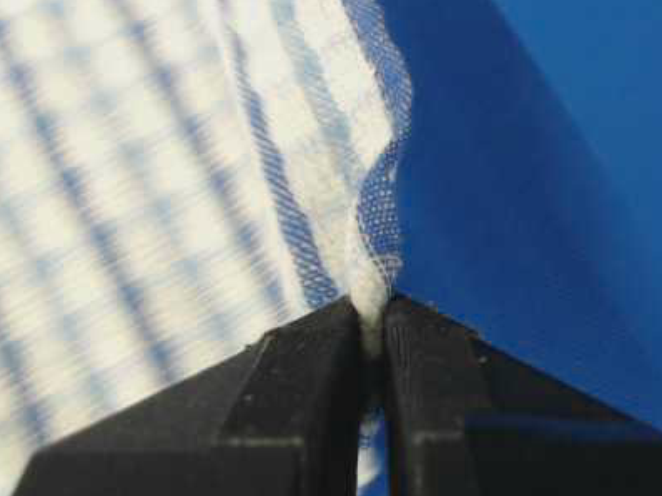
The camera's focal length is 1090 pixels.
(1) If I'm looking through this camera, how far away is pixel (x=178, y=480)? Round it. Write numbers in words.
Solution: eight centimetres
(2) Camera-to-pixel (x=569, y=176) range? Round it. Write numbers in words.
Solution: twenty-one centimetres
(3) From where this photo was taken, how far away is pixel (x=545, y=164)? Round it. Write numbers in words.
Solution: twenty-one centimetres
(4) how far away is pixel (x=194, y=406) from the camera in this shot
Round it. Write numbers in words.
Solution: ten centimetres
